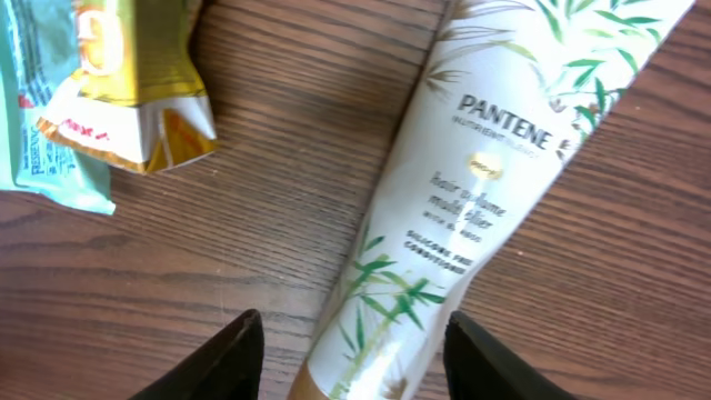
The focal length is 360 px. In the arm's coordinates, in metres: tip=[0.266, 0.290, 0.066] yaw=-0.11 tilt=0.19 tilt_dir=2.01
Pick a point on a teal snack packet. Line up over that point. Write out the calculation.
Teal snack packet: at (46, 170)
Going straight down, the gripper lands at: (363, 265)
Error right in the image ≈ -0.130 m
Error up in the image ≈ 0.031 m
Image right, in the arm's axes = (cos(yaw), sin(yaw)) = (cos(-0.11), sin(-0.11)) = (0.994, -0.110)
Image up, in the arm's axes = (-sin(yaw), cos(yaw)) = (0.110, 0.994)
Move = error right × image right + error up × image up = -0.130 × (0.994, -0.110) + 0.031 × (0.110, 0.994) = (-0.126, 0.045) m
Goal = tip + move = (0.266, 0.290) + (-0.126, 0.045) = (0.140, 0.335) m
Length of the move = √((-0.126)² + 0.045²) = 0.134 m
Lined up before moving (within 0.02 m)? 0.134 ≥ 0.02, so no
